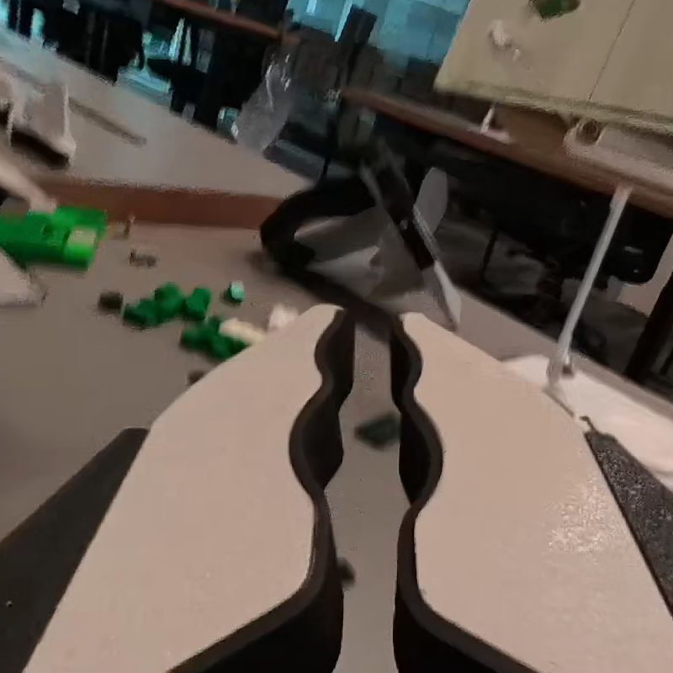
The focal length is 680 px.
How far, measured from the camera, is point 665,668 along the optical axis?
0.203 ft

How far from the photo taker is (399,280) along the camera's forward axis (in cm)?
52.6

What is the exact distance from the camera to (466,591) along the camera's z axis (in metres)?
0.070

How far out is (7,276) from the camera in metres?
0.217

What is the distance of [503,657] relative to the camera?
63 millimetres

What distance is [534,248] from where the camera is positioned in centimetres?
251.7

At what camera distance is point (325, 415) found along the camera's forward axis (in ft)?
0.333
